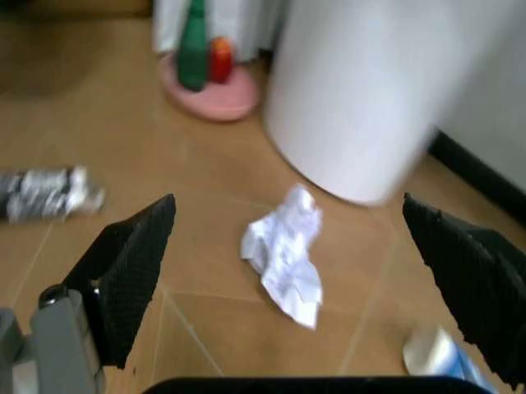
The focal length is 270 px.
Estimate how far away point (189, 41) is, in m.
0.527
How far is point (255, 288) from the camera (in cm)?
35.5
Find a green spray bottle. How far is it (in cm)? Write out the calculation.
Pixel: (191, 61)
Edge pixels: (178, 45), (207, 45)
Apparent size = 207 - 178 = 29 px
True size ≈ 5.7 cm
Distance = focal length × true size / apparent size = 270 × 5.7 / 29 = 53.1 cm
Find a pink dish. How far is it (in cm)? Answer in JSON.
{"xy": [227, 102], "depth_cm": 55.5}
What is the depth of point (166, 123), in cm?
47.8
